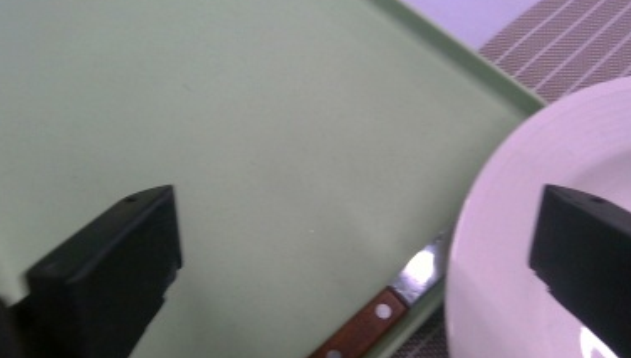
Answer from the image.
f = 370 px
For this image, determine the depth of the wooden-handled knife seen at x=359, y=331. A rough figure will do. Tell me briefly.
Answer: It's roughly 0.16 meters from the lens.
What's the distance from my viewpoint to the plate seen at x=500, y=227? A rough figure will do. Tell me briefly.
Answer: I'd estimate 0.14 meters.
camera to pixel x=64, y=44 distance pls
A rough figure will do. Tell me briefly.
Answer: Its depth is about 0.24 meters.
Roughly how far is the plate seen at x=500, y=227 from the wooden-handled knife seen at x=359, y=331 in the actual scene? A rough figure will do. Tell me briefly.
Answer: 0.07 meters or so.
Which one's nearer, pixel x=195, y=142 or pixel x=125, y=17? Tell me briefly.
Answer: That's pixel x=195, y=142.
Of the two, pixel x=418, y=357 and pixel x=574, y=61, which is closest to the camera? Tell me briefly.
Answer: pixel x=418, y=357
Now find how far pixel x=574, y=61 is from pixel x=188, y=259. A rough figure will do. Tell me briefly.
Answer: Straight line: 0.24 meters.
